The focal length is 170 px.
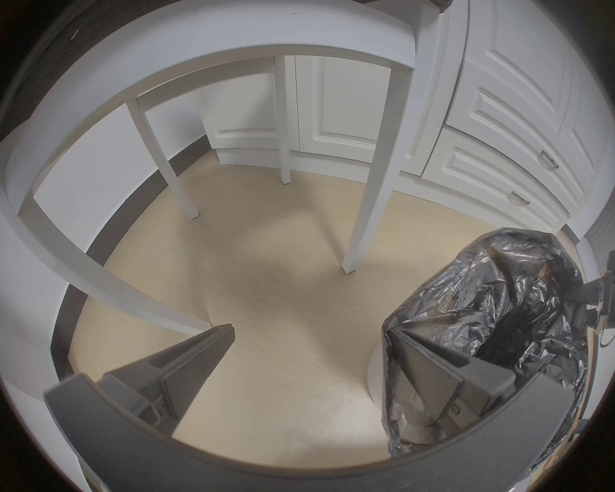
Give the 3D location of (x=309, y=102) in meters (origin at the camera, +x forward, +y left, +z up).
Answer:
(0.369, -0.005, 0.397)

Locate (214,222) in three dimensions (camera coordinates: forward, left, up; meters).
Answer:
(0.454, 0.278, 0.071)

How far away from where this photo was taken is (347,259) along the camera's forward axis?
12.83 inches

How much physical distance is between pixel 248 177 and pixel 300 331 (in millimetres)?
547

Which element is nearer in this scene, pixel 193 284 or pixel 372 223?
pixel 372 223

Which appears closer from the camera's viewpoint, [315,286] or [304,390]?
[304,390]

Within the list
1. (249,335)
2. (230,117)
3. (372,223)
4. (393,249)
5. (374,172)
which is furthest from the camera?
(230,117)

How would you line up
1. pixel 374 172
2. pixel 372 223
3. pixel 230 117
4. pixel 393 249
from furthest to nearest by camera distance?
pixel 230 117, pixel 393 249, pixel 372 223, pixel 374 172

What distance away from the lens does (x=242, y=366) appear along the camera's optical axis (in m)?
0.26

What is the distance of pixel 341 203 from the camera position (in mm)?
485

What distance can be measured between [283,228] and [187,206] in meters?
0.31

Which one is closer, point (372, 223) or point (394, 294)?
point (372, 223)

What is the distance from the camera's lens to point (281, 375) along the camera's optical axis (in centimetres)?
24.9

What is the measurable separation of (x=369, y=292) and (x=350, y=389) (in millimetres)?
193

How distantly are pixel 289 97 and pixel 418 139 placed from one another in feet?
1.24

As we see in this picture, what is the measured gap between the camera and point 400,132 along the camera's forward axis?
0.392ft

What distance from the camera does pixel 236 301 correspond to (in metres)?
0.33

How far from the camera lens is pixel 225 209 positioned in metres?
0.48

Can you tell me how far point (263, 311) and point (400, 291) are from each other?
0.30 metres

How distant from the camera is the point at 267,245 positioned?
405 millimetres

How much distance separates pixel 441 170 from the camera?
39.1 centimetres

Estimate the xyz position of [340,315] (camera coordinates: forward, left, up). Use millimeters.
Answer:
(309, -66, -138)

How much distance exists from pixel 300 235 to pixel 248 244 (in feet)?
0.44
